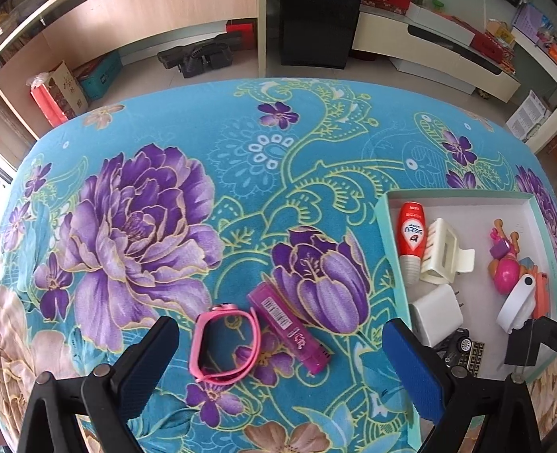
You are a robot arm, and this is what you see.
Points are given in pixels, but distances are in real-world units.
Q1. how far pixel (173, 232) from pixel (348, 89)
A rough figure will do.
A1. 27 cm

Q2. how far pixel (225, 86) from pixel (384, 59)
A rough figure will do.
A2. 140 cm

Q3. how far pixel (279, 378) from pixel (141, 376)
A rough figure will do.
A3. 12 cm

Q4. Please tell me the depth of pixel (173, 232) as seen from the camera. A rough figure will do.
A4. 20 cm

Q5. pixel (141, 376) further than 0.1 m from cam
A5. Nope

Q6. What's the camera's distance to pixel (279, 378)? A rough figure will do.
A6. 16 cm

